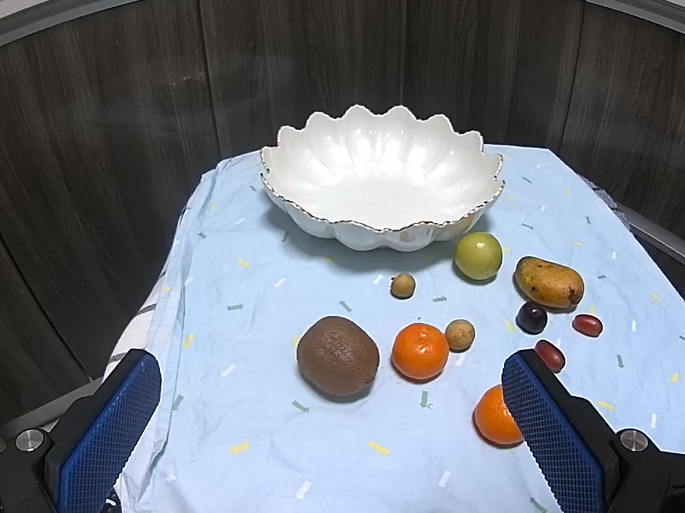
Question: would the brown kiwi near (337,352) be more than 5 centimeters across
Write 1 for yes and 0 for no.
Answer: 1

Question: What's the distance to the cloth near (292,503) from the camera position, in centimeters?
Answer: 23.3 centimeters

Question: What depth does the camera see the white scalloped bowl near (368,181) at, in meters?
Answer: 0.546 meters

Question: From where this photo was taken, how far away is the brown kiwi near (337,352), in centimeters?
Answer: 28.6 centimeters

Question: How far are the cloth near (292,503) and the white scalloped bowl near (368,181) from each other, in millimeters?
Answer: 406 millimeters

